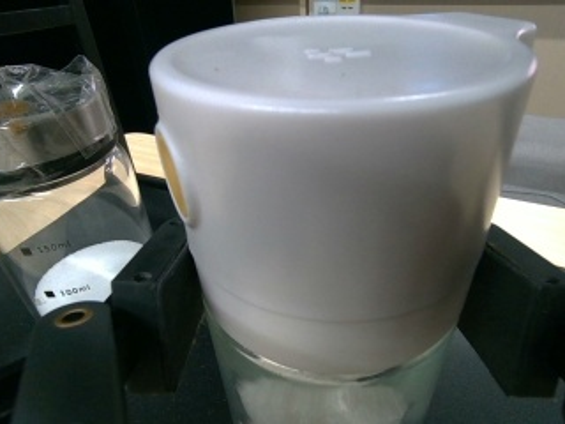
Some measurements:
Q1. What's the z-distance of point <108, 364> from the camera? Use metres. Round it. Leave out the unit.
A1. 0.05

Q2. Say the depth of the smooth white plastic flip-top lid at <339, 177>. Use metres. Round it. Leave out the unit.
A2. 0.04

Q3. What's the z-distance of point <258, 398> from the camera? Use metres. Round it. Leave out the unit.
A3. 0.07

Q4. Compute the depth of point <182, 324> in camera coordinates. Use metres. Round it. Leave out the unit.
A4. 0.07

